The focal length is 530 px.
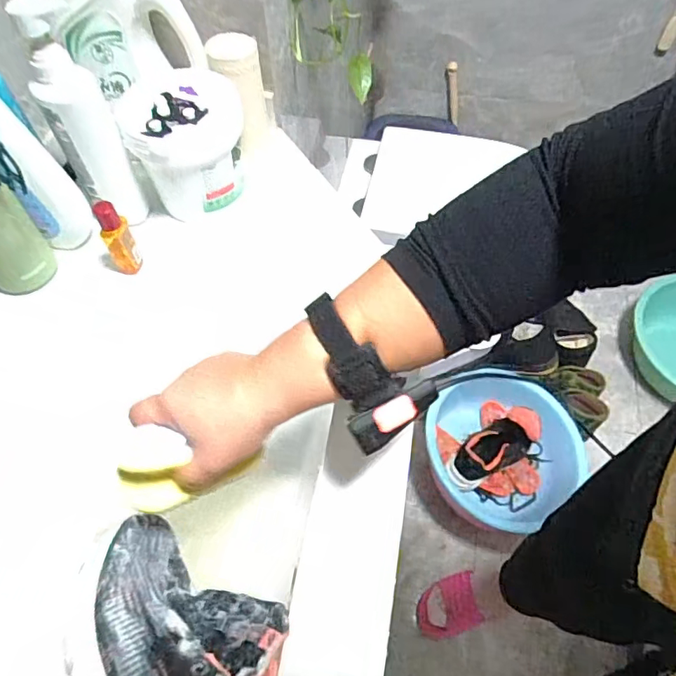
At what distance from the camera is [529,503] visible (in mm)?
1174

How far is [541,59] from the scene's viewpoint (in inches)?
55.13

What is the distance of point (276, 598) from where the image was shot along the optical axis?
543mm

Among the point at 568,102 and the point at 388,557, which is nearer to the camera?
the point at 388,557

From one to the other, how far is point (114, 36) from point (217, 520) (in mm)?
529

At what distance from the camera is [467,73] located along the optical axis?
144.8 centimetres

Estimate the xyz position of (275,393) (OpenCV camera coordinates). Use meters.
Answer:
(-0.043, 0.037, 0.359)

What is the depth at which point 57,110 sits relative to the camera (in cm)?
50.4

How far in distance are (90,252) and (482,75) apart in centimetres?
123.3

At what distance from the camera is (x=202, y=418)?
36.9cm

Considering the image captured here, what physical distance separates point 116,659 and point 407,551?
36.32 inches

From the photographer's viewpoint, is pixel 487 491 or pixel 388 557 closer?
pixel 388 557

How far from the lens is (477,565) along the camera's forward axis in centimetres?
116.2

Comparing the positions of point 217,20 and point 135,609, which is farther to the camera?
point 217,20

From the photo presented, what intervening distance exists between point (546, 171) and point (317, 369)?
0.611ft

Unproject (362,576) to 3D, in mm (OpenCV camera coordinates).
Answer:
(20, 192, 426)

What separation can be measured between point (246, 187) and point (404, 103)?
1.07 m

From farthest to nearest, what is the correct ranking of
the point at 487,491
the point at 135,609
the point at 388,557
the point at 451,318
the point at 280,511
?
the point at 487,491 → the point at 280,511 → the point at 388,557 → the point at 135,609 → the point at 451,318

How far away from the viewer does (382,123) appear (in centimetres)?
157.8

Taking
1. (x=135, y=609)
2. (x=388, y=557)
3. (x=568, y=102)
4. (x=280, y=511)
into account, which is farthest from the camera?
(x=568, y=102)

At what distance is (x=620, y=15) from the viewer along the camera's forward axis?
50.71 inches

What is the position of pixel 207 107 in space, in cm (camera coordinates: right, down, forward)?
(-13.7, -24.3, 55.8)

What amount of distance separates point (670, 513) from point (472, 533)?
2.958 feet
